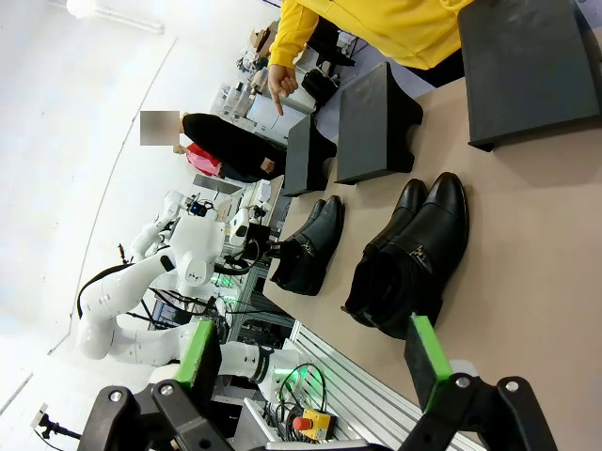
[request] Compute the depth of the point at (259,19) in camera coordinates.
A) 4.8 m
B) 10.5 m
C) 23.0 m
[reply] A)
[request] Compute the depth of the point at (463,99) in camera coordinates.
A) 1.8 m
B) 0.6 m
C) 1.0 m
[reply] B)
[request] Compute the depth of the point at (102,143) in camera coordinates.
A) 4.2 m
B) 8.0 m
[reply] A)
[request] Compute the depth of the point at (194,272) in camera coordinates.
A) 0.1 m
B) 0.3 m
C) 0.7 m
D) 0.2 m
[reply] C)
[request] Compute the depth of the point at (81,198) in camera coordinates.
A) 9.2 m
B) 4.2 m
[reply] B)
